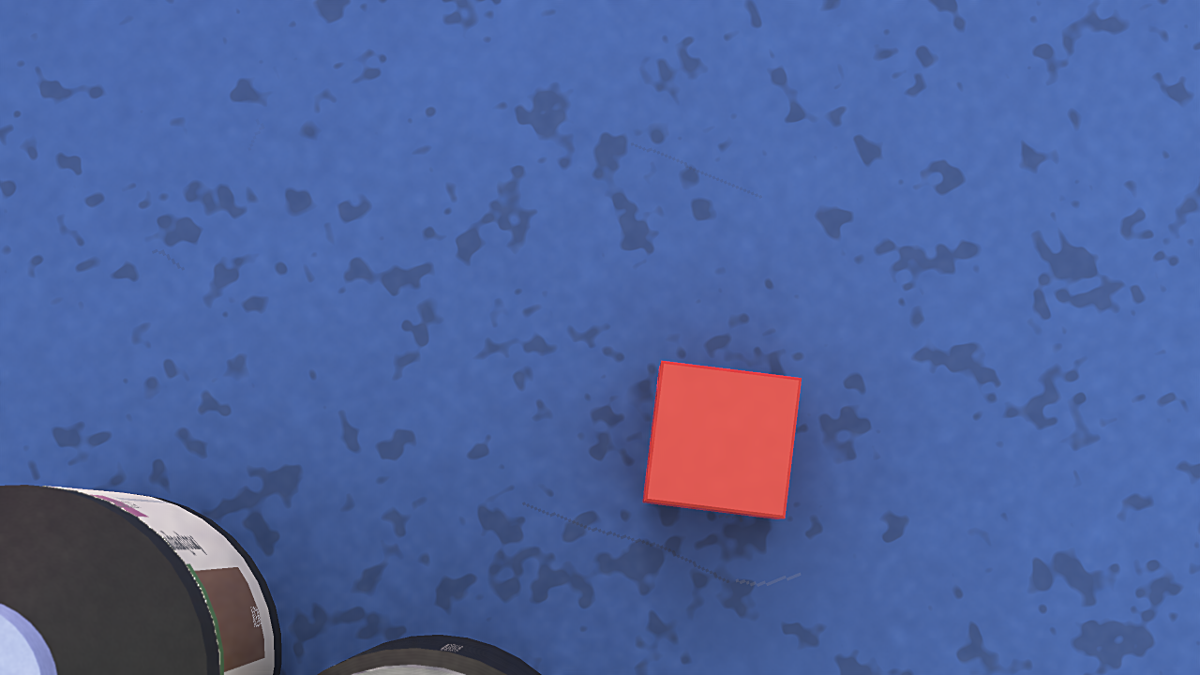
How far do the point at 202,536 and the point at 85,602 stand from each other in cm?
8.9

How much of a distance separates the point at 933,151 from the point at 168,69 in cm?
16.6

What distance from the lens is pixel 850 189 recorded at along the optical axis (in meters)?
0.623

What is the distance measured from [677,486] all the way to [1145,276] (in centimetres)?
11.4

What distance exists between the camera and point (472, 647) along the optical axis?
1.895ft

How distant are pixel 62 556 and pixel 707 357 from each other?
0.178 meters

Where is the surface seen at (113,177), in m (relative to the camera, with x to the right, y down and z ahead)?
(-0.104, -0.034, 0.624)

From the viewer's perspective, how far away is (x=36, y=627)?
18.55 inches

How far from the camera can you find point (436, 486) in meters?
0.619

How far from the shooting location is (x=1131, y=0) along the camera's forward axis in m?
0.626

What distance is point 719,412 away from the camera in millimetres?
591

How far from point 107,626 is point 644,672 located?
0.535 feet

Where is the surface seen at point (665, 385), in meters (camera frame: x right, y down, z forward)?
(0.013, 0.010, 0.592)

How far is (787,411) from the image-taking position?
0.591 meters

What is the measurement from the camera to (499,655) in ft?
1.915

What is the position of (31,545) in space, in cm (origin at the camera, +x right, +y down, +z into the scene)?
(-9.6, 3.5, 48.8)

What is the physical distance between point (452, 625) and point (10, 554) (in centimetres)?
15.1

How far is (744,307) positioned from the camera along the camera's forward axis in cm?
62.2
